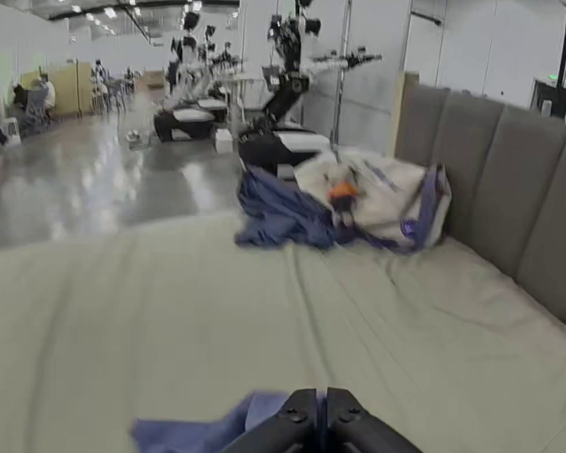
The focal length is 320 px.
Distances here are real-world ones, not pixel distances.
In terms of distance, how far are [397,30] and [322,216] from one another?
2.23 m

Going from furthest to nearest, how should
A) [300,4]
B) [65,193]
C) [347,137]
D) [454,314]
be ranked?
[347,137]
[65,193]
[300,4]
[454,314]

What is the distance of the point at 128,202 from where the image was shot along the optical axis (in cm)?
218.9

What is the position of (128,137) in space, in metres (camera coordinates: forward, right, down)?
(3.768, -1.971, -1.147)

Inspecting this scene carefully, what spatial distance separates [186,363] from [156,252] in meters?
0.31

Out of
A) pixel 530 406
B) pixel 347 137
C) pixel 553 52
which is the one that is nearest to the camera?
pixel 530 406

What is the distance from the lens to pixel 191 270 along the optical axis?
1.941 feet

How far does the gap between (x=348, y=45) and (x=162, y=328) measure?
3218 millimetres

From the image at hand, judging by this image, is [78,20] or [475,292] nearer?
[475,292]

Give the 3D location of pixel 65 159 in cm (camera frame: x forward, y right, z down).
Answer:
(340.8, -270.0, -86.4)

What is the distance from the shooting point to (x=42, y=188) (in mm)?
2585

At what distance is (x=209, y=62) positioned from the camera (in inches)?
136.80

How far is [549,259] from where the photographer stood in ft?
1.54

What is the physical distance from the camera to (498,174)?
56.7 centimetres

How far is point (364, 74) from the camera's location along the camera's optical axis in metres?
2.69

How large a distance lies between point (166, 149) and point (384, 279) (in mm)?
3422

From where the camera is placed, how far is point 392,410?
32.9cm

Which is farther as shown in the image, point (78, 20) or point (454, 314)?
point (78, 20)

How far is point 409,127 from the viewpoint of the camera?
80.7 centimetres

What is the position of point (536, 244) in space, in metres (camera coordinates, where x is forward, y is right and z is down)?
(0.498, 0.490, 0.027)

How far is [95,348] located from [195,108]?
3780mm

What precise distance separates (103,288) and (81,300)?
0.160 feet
